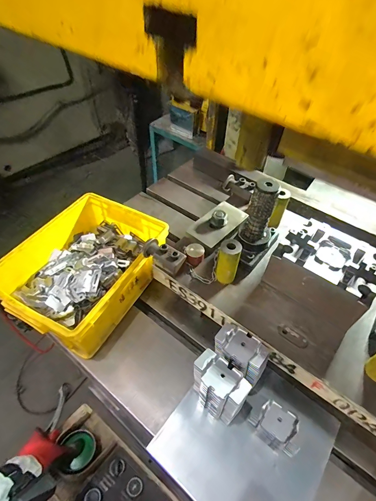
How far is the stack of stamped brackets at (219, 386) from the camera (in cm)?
49.1
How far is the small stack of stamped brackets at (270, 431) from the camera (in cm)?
50.4
